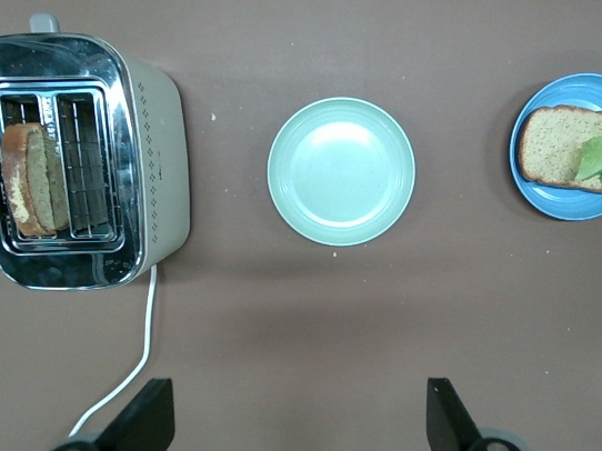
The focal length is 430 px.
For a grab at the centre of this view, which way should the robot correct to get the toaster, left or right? left
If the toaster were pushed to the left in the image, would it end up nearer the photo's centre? no
